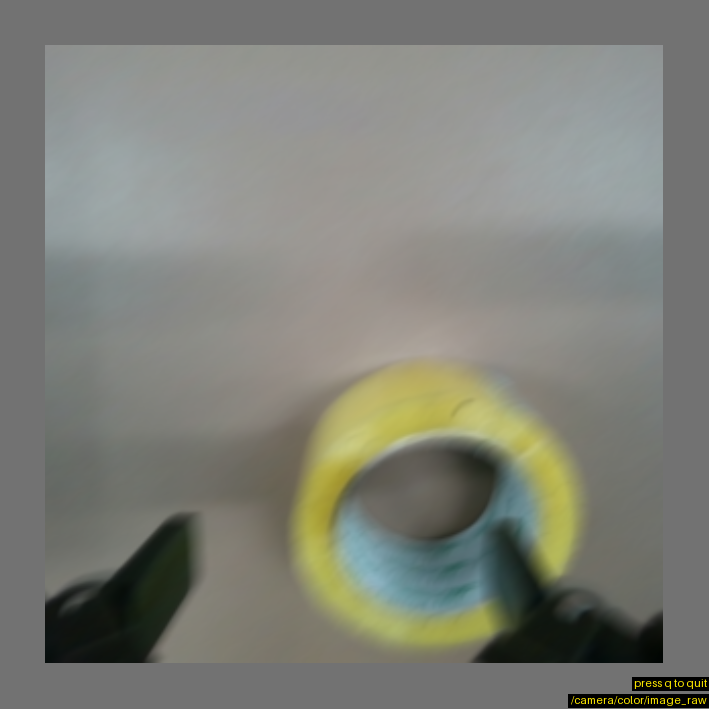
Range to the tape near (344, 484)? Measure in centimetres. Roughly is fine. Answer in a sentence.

Seen from the camera, the tape near (344, 484) lies at a depth of 18cm.

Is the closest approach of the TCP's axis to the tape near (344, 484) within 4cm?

Yes

